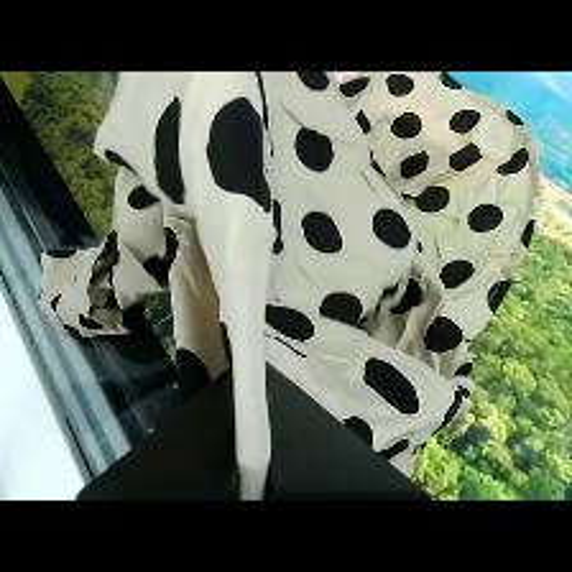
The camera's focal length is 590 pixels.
1. Can you tell me which is farther away, the spot at (34,266) or the spot at (39,440)?
the spot at (34,266)
2. I want to know how far the spot at (82,445) is from the camera. Round it.
48 centimeters
3. When you look at this photo, can you tell me which of the two, the spot at (509,351) or the spot at (95,443), is positioned farther away from the camera that took it?
the spot at (95,443)
4. How far are the spot at (565,315) and the spot at (95,443) from each other? Round it.
36 centimeters
5. Checking: how far is the spot at (565,315) from my camera right now? Round it.
40 centimeters
6. In three-dimensional space, how far apart are the spot at (509,351) and the spot at (34,266)? Round it.
43 centimeters
